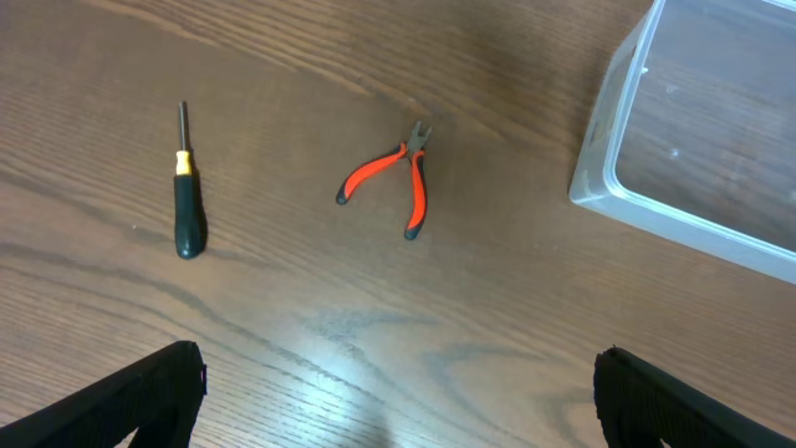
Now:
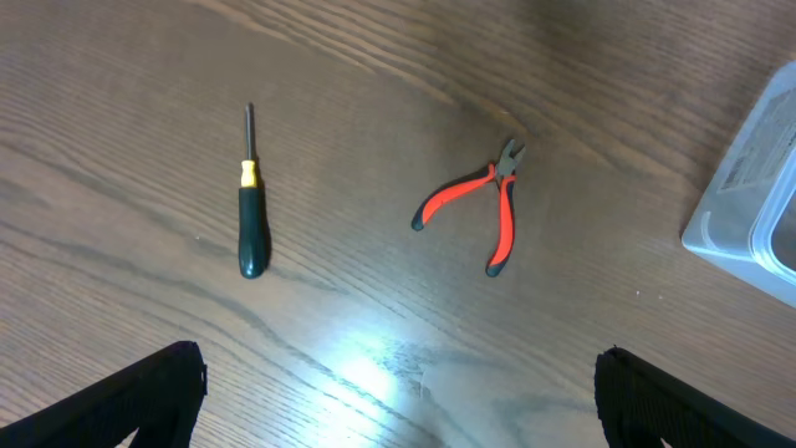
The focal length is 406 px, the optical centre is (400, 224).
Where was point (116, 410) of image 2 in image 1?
on the gripper
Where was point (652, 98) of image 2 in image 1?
[532, 84]
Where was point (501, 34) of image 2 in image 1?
[405, 35]
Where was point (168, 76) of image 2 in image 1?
[103, 80]
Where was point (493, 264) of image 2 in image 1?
[410, 228]
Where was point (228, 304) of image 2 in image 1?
[165, 288]
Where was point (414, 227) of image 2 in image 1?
[338, 201]
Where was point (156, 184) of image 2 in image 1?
[91, 180]
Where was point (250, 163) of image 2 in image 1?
[184, 153]
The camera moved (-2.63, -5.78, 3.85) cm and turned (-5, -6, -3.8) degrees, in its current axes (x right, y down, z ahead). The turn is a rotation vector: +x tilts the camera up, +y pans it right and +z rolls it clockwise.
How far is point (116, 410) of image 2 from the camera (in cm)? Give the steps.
In image 1: it moves with the camera, so can't triangulate
Estimated depth ≈ 6.8 cm
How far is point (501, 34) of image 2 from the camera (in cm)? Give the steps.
In image 1: (405, 35)
Lens distortion: small
Without the rotation = (405, 35) rotated by (5, 6, 3.8) degrees = (463, -10)
Disparity in y = -10 - 34 = -44 px
Pixels from centre = -10 - 224 = -234 px
Depth = (focal length × move down - pixels from centre × move ahead) / disparity = (406 × (-5.78) - (-234) × 3.85) / (-44) = (-2346.68 - (-900.9)) / (-44) = -1445.78 / (-44) = 32.9 cm
